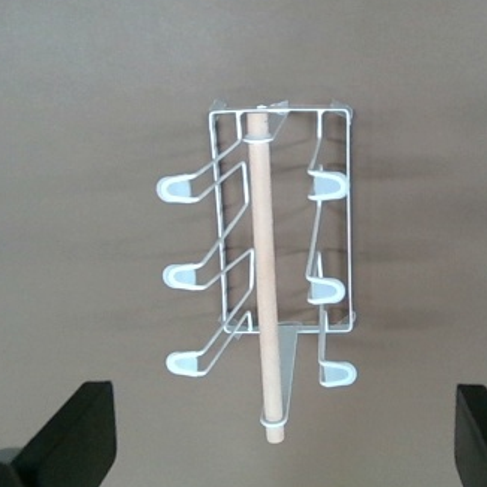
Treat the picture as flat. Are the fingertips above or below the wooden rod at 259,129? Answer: In the picture, the fingertips are below the wooden rod at 259,129.
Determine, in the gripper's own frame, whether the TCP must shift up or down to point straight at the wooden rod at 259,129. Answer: It's up in the gripper's frame.
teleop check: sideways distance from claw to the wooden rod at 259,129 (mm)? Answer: About 31 millimetres left, I think.
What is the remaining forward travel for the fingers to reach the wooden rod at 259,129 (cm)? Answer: The wooden rod at 259,129 is 22.5 centimetres ahead.
